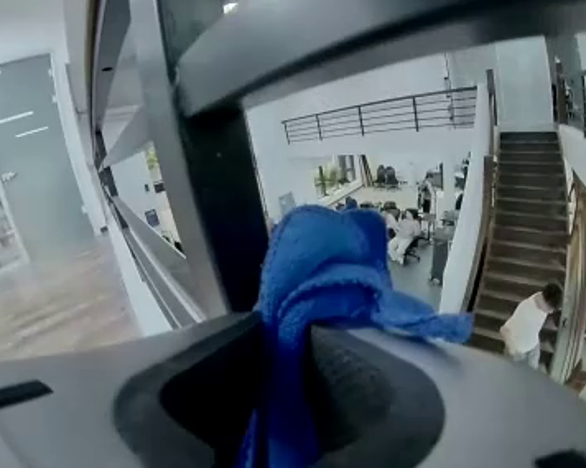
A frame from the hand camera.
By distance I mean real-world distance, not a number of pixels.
**Based on this photo, what's the distance between the spot at pixel (496, 236) and the spot at pixel (479, 191)? Round it.**
Taking depth into account, the spot at pixel (496, 236) and the spot at pixel (479, 191) are 3 feet apart.

**Am I right that the spot at pixel (497, 239) is closer to the camera than the spot at pixel (293, 154), or not?**
yep

**8.2 feet — is the spot at pixel (440, 239) closer than that to the camera?**
nope

**Give me the range from the camera to the spot at pixel (88, 205). Round it.**
The distance between the lens and the spot at pixel (88, 205) is 8 feet.

**What is the distance between the camera and the spot at pixel (479, 191)? Round it.**
The range from the camera to the spot at pixel (479, 191) is 9 feet.

**From the camera, how far is the spot at pixel (496, 236)? Round it.**
In this image, the depth of the spot at pixel (496, 236) is roughly 11 feet.

**Measure the spot at pixel (440, 99) to the spot at pixel (440, 239), straight line. Round it.**
The distance from the spot at pixel (440, 99) to the spot at pixel (440, 239) is 11 feet.

**In this picture, how far from the camera is the spot at pixel (440, 99)? Round it.**
The range from the camera to the spot at pixel (440, 99) is 16 feet.

